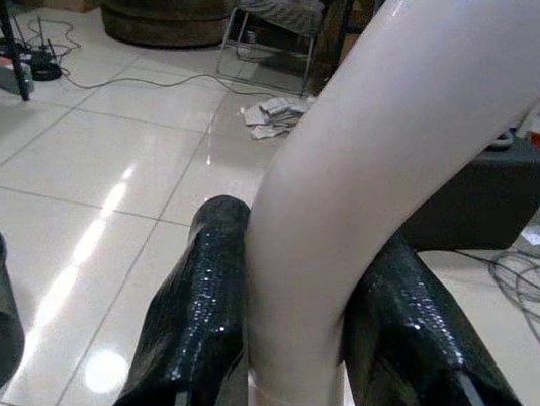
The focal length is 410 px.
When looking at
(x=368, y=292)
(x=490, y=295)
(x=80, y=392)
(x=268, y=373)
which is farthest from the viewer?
(x=490, y=295)

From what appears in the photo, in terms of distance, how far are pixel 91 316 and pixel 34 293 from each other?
142 mm

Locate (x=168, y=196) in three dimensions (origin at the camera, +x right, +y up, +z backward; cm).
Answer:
(-29.0, 1.8, -116.8)

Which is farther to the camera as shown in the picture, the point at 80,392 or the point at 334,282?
the point at 80,392

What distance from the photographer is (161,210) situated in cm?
111.8

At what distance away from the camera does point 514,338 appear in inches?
37.58

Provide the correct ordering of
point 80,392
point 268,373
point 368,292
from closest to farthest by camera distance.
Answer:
point 368,292
point 268,373
point 80,392

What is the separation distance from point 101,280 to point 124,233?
0.16 metres

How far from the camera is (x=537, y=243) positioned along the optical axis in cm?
120.7

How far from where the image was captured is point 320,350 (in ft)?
0.24

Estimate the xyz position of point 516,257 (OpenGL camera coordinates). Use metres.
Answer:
(0.684, -0.151, -1.180)

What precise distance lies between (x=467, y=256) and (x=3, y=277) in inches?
42.93

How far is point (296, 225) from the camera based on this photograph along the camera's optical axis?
0.209 ft

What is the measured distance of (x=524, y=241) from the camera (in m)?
1.23

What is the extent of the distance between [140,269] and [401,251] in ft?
3.10

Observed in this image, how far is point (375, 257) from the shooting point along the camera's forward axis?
0.212 feet

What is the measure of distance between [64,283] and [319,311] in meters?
0.94

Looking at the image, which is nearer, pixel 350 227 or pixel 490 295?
pixel 350 227

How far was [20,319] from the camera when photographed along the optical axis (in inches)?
31.92

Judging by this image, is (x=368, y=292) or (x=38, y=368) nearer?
(x=368, y=292)

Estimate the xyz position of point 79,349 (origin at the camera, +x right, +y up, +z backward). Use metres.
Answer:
(-0.361, -0.277, -0.778)

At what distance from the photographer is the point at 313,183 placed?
6.3 centimetres

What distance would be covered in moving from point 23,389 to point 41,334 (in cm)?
10.4
